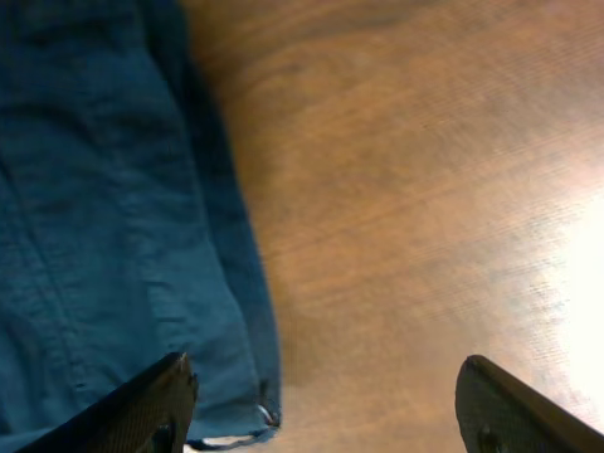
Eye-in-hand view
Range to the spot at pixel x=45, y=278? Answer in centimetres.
~23.1 cm

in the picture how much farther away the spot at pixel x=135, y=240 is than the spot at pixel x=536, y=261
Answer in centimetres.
~3.4 cm

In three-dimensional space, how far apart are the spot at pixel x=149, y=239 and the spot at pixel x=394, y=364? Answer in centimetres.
~14.0 cm

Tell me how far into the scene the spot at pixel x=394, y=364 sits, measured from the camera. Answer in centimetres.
~20.7 cm

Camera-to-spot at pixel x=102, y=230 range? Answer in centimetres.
~21.6 cm

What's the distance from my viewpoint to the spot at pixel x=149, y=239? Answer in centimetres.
~20.9 cm

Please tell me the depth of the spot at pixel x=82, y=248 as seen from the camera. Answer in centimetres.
~22.2 cm

